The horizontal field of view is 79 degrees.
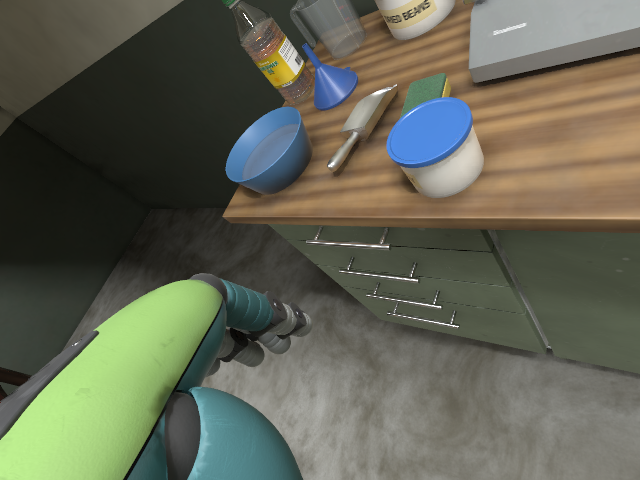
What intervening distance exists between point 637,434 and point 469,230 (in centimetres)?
78.7

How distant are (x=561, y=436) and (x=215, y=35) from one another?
5.100ft

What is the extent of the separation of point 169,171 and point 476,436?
85.95 inches

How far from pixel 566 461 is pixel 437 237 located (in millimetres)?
771

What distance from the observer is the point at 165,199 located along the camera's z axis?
2993mm

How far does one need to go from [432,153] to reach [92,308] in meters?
3.205

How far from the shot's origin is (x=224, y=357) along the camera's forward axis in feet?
0.684

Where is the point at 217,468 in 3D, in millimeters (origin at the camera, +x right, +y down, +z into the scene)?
(-23, 50, 85)

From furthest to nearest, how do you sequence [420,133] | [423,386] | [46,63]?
[46,63] > [423,386] > [420,133]

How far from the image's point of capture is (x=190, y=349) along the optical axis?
10.2cm

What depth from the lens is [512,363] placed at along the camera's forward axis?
1.170m

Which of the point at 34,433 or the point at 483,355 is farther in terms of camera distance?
the point at 483,355

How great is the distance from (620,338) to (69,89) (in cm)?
244.8

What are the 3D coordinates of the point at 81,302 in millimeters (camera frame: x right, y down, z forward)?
(-1834, 481, 2990)

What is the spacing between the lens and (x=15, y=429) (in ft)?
0.230

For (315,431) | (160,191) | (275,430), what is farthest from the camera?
(160,191)

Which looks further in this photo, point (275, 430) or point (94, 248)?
point (94, 248)

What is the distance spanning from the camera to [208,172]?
2.250 meters

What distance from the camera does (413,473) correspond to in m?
1.165

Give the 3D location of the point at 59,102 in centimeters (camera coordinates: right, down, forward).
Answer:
(-145.8, -76.9, 217.6)

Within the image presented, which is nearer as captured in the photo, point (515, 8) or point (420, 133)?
point (420, 133)

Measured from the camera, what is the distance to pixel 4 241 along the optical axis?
8.609ft

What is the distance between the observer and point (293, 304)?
0.673 feet
